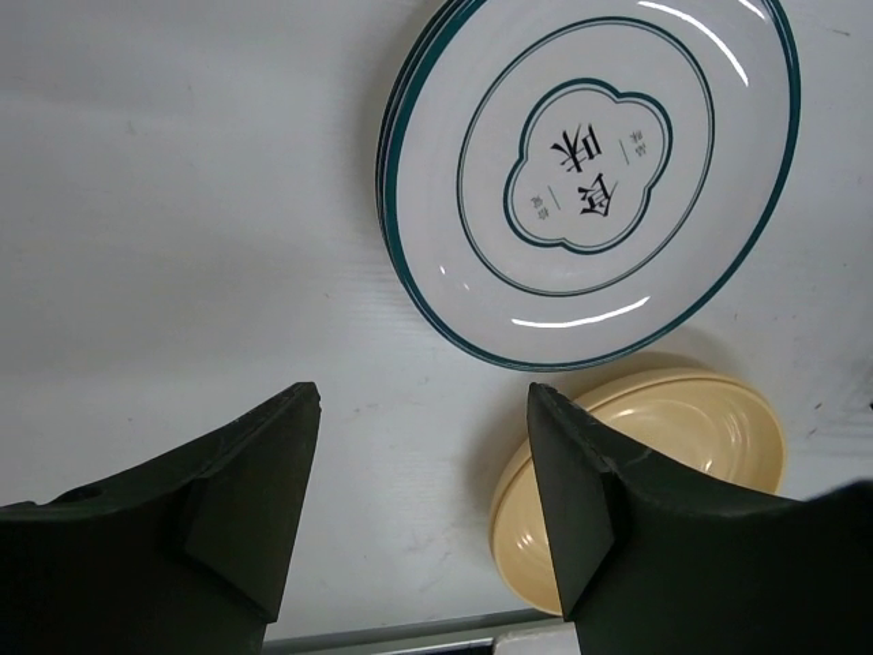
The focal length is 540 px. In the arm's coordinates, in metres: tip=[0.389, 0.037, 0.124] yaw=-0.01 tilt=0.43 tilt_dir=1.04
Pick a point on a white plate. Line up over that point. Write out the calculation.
White plate: at (587, 178)
Where the gripper would land: (374, 256)
Error right in the image ≈ 0.093 m
Error up in the image ≈ 0.033 m
Image right, in the arm's axes = (cos(yaw), sin(yaw)) = (cos(-0.01), sin(-0.01)) = (1.000, -0.010)
Image up, in the arm's axes = (-sin(yaw), cos(yaw)) = (0.010, 1.000)
Move = error right × image right + error up × image up = 0.093 × (1.000, -0.010) + 0.033 × (0.010, 1.000) = (0.093, 0.032) m
New position = tip + move = (0.389, 0.037) + (0.093, 0.032) = (0.482, 0.069) m
Distance to move = √(0.093² + 0.032²) = 0.098 m
Lined up already (within 0.02 m)? 0.098 ≥ 0.02, so no
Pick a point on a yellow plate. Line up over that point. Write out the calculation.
Yellow plate: at (703, 430)
Where the gripper would land: (374, 256)
Error right in the image ≈ 0.203 m
Error up in the image ≈ -0.137 m
Image right, in the arm's axes = (cos(yaw), sin(yaw)) = (cos(-0.01), sin(-0.01)) = (1.000, -0.010)
Image up, in the arm's axes = (-sin(yaw), cos(yaw)) = (0.010, 1.000)
Move = error right × image right + error up × image up = 0.203 × (1.000, -0.010) + (-0.137) × (0.010, 1.000) = (0.202, -0.139) m
New position = tip + move = (0.389, 0.037) + (0.202, -0.139) = (0.591, -0.102) m
Distance to move = √(0.202² + (-0.139)²) = 0.245 m
Lined up already (within 0.02 m)? 0.245 ≥ 0.02, so no
